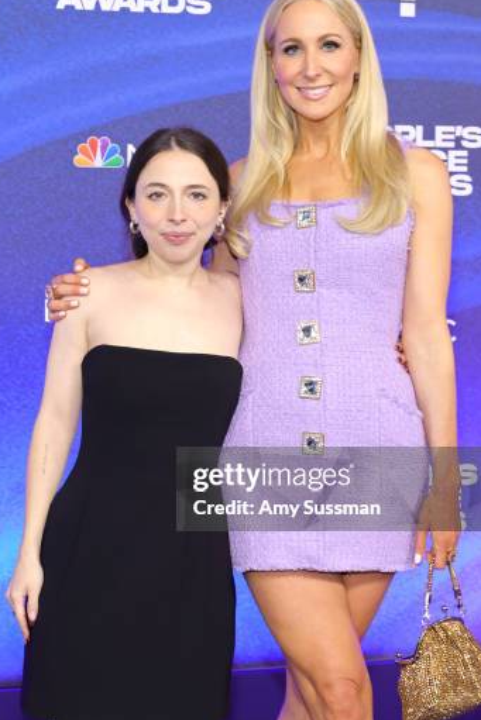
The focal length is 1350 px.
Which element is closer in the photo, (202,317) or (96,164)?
(202,317)

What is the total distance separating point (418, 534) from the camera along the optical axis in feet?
9.21

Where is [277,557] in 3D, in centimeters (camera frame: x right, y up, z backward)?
(7, -39, -270)

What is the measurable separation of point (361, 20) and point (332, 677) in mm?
1351

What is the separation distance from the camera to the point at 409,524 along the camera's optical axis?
9.14 feet

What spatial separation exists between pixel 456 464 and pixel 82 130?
1.69m

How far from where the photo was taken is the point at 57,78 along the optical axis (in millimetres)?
3916

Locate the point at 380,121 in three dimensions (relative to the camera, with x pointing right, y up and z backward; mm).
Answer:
(293, 500, -2836)

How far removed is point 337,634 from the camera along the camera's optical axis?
8.74 ft

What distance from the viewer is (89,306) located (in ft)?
8.60

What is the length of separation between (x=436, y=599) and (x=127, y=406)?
204 centimetres

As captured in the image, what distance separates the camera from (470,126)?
416 cm

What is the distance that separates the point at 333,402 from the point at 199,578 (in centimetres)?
44

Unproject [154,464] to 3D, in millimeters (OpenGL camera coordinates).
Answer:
(-160, -194, -2520)

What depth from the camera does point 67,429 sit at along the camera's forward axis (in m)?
2.62

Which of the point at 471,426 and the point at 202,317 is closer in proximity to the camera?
the point at 202,317

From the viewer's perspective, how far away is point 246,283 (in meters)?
2.81

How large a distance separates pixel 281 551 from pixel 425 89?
1931 millimetres

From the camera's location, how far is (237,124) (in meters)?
4.05

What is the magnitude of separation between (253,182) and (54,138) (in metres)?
1.25

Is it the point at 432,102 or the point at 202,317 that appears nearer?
the point at 202,317
